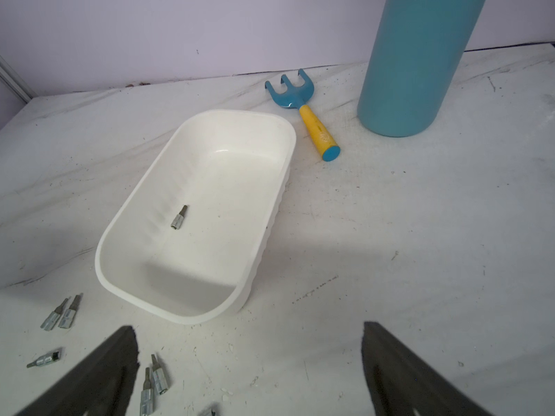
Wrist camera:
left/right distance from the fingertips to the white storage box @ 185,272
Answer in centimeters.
That's 7.4 centimeters to the left.
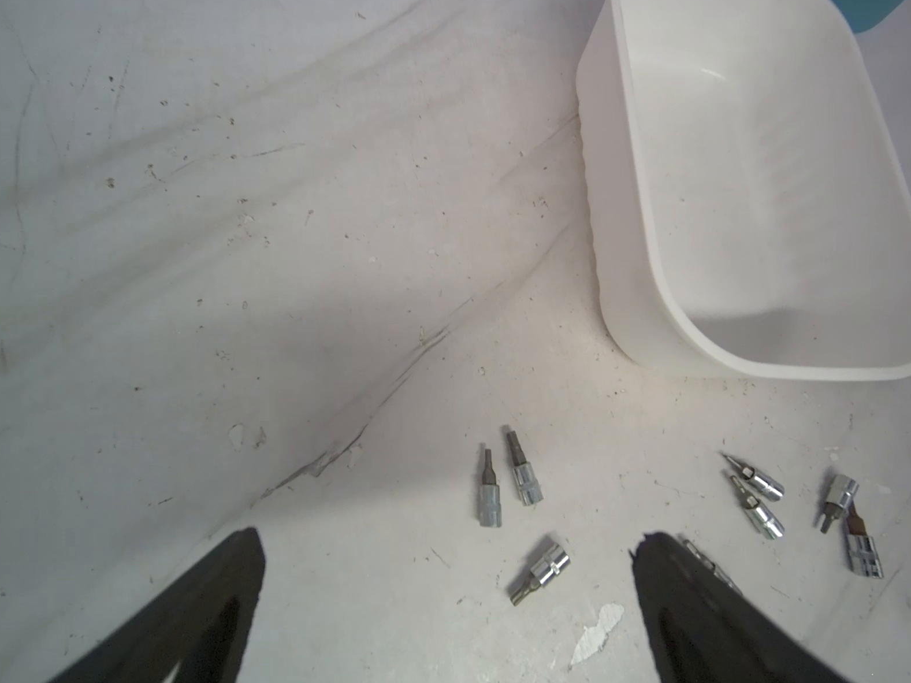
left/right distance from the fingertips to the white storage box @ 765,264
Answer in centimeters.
That's 21.0 centimeters to the right.
